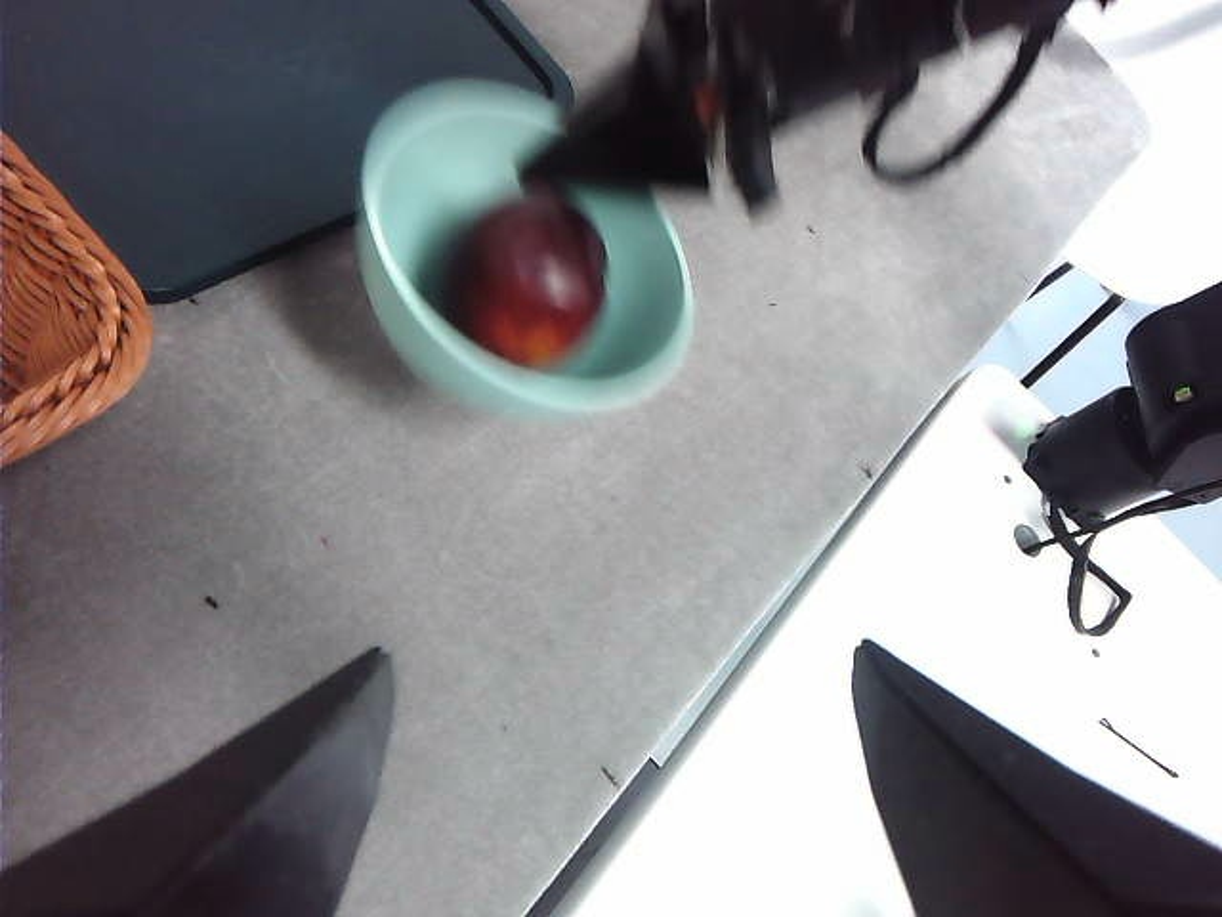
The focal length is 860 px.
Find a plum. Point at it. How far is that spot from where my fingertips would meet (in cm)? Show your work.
Where the fingertips would meet: pixel (632, 668), depth: about 12.3 cm
Plum: pixel (531, 281), depth: about 32.2 cm
Ahead = object depth - fingertip depth = 32.2 - 12.3 = 19.9 cm
Right of the fingertips: about -3.6 cm
Down from the fingertips: about -9.6 cm
Distance = sqrt(ahead^2 + right^2 + down^2) = sqrt(19.9^2 + (-3.6)^2 + (-9.6)^2) = 22.4 cm
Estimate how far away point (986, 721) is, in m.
0.097
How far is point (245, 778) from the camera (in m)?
0.086
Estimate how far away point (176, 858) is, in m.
0.074
